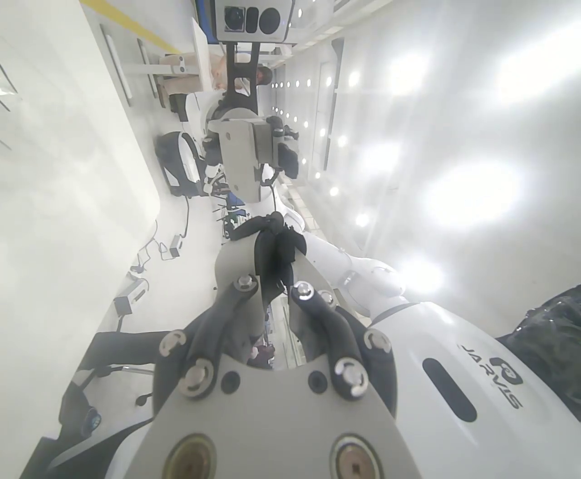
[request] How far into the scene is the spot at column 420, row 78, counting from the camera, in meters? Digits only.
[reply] 3.526
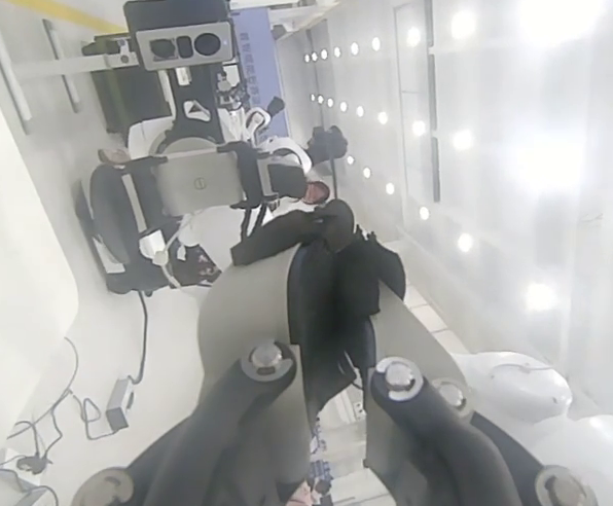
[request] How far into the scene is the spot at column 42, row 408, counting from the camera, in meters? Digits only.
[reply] 1.798
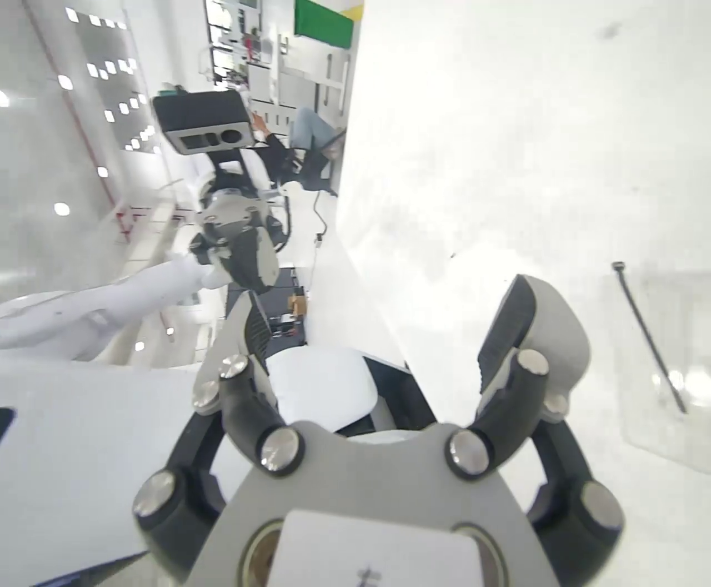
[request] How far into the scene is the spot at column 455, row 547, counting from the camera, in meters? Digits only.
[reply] 0.048
